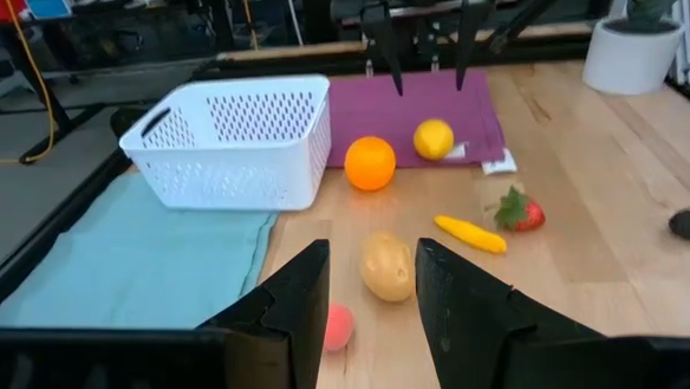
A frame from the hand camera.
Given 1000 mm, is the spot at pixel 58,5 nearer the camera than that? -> No.
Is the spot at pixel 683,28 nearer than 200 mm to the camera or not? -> No.
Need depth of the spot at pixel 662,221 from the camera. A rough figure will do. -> Around 324 mm.
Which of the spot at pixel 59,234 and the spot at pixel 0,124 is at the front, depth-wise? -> The spot at pixel 59,234.
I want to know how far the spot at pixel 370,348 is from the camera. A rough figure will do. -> Around 266 mm.
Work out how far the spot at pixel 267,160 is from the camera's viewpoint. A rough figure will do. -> Around 341 mm.
